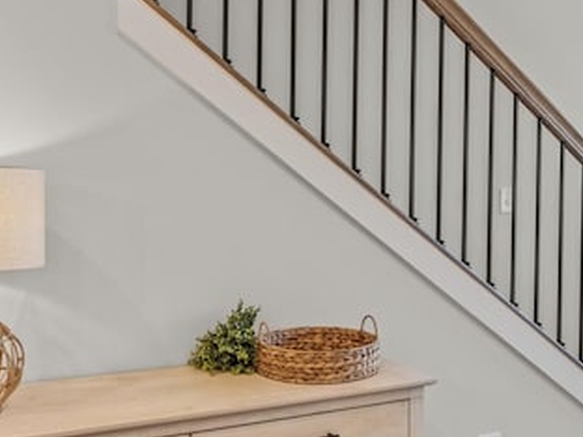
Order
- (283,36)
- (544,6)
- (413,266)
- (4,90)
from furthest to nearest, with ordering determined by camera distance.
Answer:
(544,6) > (283,36) > (413,266) > (4,90)

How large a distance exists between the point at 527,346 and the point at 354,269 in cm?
70

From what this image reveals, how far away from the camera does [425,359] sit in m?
2.37

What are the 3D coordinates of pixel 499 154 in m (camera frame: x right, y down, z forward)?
(1.03, -0.32, 3.75)

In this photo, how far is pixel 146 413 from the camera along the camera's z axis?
1.67m

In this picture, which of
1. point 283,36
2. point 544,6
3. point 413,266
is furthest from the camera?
point 544,6

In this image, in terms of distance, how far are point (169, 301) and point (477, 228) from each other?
199 cm

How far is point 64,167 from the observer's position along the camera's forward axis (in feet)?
6.39

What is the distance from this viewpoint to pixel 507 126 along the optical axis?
12.3ft

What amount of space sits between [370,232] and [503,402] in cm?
75

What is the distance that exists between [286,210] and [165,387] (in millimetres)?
595

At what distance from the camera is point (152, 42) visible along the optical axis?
1995 mm

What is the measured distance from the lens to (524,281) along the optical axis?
151 inches

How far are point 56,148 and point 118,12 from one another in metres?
0.37

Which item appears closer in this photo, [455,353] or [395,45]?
[455,353]

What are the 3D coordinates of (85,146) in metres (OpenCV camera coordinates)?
(-0.51, -0.18, 1.96)

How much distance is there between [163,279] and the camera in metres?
2.06

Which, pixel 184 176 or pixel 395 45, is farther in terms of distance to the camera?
pixel 395 45

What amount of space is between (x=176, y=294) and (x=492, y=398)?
110 cm

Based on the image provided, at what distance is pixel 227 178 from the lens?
211 cm

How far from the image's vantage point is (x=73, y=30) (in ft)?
6.38

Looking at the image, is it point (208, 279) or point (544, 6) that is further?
point (544, 6)

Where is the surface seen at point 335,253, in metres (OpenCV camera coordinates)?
(0.13, 0.10, 2.24)
